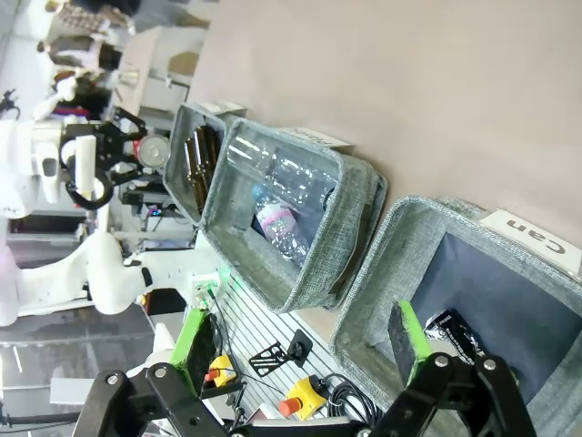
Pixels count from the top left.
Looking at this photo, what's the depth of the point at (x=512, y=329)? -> I'd say 11 in.
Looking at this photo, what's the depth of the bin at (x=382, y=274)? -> I'd say 15 in.
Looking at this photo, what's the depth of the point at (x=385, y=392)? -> I'd say 13 in.
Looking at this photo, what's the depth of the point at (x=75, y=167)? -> I'd say 15 in.
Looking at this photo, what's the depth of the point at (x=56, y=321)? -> I'd say 119 in.
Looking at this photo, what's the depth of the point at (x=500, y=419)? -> I'd say 3 in.
